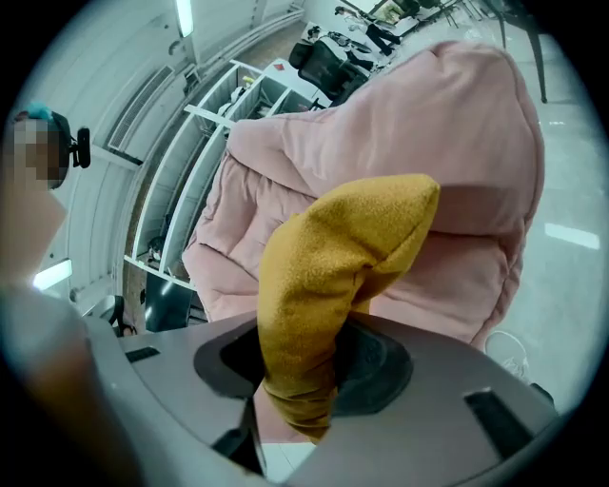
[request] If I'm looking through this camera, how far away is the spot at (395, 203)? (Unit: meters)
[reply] 0.060 m
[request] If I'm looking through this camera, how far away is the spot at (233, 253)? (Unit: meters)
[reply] 0.530 m
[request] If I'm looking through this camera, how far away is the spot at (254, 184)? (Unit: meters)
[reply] 0.484 m
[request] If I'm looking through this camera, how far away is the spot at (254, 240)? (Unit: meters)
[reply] 0.515 m
